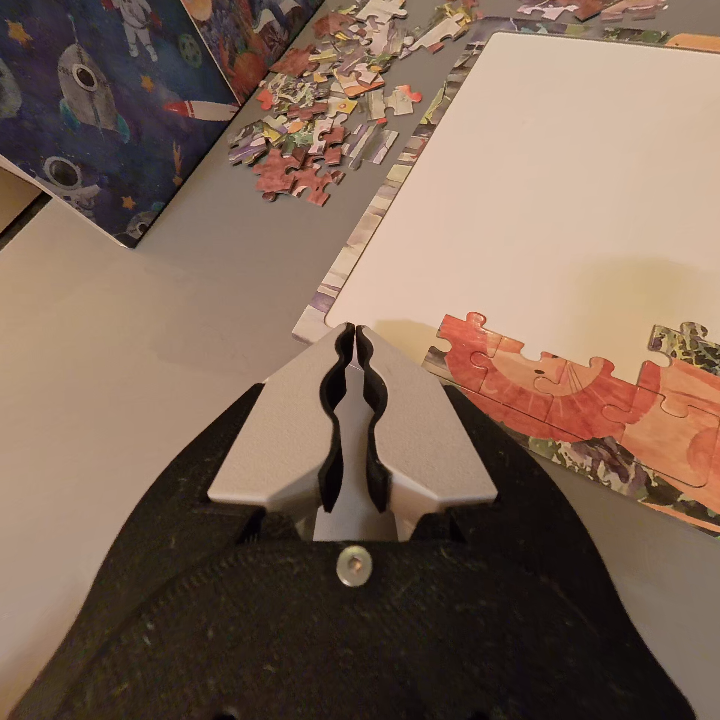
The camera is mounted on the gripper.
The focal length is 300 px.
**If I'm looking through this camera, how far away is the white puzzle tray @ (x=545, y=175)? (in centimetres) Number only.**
18.6

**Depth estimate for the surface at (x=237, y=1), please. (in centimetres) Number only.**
22.2

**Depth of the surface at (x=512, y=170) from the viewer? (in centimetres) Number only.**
19.1

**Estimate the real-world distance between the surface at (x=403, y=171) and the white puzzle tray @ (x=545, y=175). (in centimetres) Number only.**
8.8

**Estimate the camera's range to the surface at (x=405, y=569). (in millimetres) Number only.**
50

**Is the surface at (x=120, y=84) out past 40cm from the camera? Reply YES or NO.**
NO

